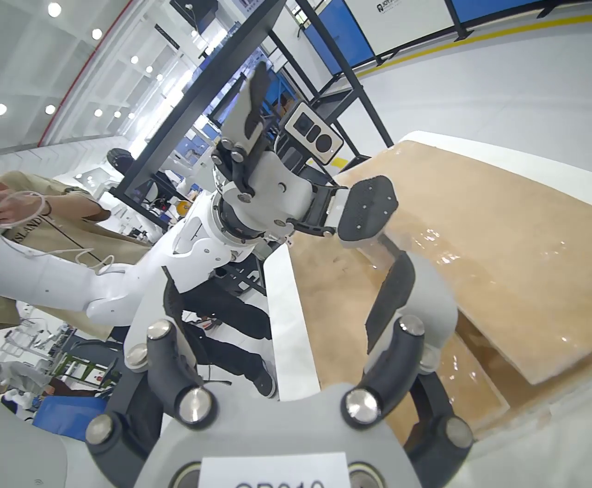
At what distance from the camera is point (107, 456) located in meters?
0.051

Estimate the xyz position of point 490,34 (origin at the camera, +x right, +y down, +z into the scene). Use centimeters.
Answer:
(176.0, -187.1, 163.7)

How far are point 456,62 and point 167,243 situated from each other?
2751mm

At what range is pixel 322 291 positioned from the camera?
26.5 cm

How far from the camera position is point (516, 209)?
0.169 metres

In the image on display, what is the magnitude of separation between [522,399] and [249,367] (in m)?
1.094

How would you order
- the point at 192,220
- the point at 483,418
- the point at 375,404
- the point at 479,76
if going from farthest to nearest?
the point at 479,76
the point at 192,220
the point at 483,418
the point at 375,404

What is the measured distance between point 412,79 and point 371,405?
2.987m

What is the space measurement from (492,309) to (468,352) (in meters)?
0.034

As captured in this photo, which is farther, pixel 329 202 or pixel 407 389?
pixel 329 202

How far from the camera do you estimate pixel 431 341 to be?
0.076m

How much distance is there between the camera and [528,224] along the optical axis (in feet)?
0.516

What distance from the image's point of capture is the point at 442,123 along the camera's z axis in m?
1.490

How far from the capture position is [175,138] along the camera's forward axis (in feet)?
2.367

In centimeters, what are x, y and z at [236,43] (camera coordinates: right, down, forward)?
(-14.0, -54.3, 55.0)

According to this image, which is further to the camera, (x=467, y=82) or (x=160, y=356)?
(x=467, y=82)

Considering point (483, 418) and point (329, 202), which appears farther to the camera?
point (329, 202)

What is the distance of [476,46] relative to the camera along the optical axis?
5.536ft

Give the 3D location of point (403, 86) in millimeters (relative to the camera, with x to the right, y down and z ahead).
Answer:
(1184, -1675, 2171)

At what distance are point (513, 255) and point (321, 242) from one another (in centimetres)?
20.5

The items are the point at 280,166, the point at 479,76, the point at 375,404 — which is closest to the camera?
the point at 375,404

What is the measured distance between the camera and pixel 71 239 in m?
0.691

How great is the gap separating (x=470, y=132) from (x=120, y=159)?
88.08 inches
